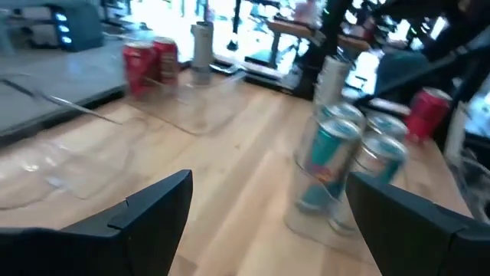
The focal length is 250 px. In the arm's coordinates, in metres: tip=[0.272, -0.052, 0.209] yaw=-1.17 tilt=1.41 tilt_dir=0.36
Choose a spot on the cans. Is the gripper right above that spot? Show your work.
Cans: pixel (336, 156)
Spot straight below the gripper: below the picture
Offset right in the picture ≈ 0.114 m
Offset up in the picture ≈ 0.164 m
Picture right, in the arm's axes = (cos(yaw), sin(yaw)) = (cos(-1.17), sin(-1.17)) = (0.390, -0.921)
Picture up, in the arm's axes = (-sin(yaw), cos(yaw)) = (0.921, 0.390)
Move = offset right * picture right + offset up * picture up = 0.114 * (0.390, -0.921) + 0.164 * (0.921, 0.390) = (0.196, -0.041) m
New position = tip + move = (0.272, -0.052) + (0.196, -0.041) = (0.468, -0.093) m
Length of the move = sqrt(0.196^2 + (-0.041)^2) = 0.200 m
Lined up (within 0.02 m)? 0.200 >= 0.02, so no
